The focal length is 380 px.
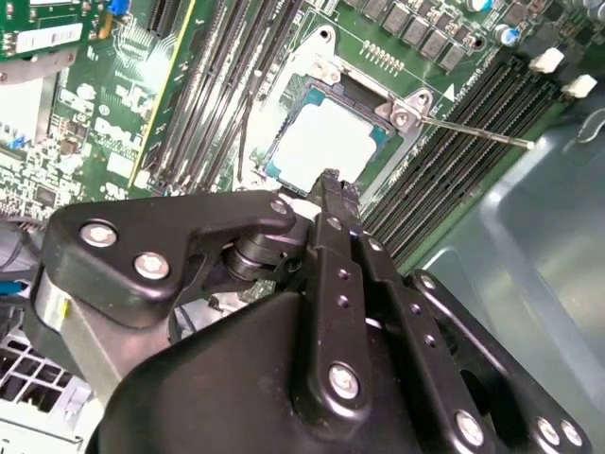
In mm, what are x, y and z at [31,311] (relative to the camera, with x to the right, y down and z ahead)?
(-55, 18, 76)

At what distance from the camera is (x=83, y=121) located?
0.655 ft

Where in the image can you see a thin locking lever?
[472,130]

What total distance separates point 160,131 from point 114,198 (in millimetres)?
69

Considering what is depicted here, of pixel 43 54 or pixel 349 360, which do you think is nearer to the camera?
pixel 349 360

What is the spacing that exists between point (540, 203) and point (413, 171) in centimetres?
6.2

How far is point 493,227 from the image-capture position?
0.195m

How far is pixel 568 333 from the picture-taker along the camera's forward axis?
136mm

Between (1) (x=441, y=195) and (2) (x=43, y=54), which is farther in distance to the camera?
(1) (x=441, y=195)

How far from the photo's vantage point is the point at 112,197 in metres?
0.226

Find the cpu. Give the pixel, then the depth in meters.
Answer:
[322,147], 0.191 meters

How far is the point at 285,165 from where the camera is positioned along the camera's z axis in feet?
0.653

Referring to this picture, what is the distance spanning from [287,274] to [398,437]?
0.191ft

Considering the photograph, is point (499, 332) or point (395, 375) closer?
point (395, 375)

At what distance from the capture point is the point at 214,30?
0.169m

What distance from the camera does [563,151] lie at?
178mm

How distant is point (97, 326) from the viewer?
0.216ft

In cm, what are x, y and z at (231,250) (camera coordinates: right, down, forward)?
(-2.0, 0.7, 10.9)
